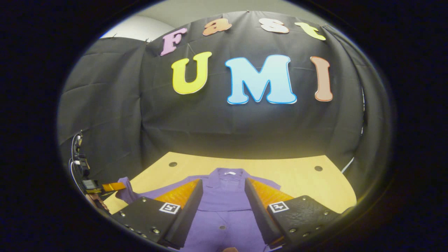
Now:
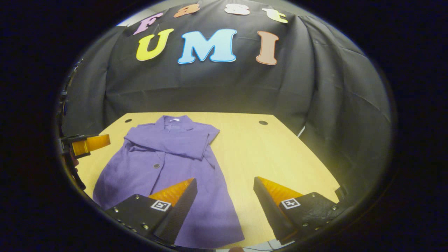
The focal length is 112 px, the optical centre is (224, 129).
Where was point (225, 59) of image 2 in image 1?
[285, 101]
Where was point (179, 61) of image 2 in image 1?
[229, 101]
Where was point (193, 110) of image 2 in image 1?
[247, 157]
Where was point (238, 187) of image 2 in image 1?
out of view
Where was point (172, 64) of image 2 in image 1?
[220, 102]
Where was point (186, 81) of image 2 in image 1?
[240, 125]
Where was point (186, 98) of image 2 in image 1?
[241, 145]
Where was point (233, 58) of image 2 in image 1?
[294, 99]
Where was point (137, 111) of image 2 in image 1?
[182, 152]
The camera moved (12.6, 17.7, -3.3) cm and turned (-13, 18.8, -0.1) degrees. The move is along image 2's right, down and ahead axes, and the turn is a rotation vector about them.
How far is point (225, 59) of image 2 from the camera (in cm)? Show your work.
Match in image 1: (285, 101)
Lens distortion: too large to triangulate
Depth by eye ≈ 52.9 cm
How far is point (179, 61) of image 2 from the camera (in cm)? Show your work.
Match in image 1: (229, 101)
Lens distortion: too large to triangulate
Depth by eye ≈ 53.9 cm
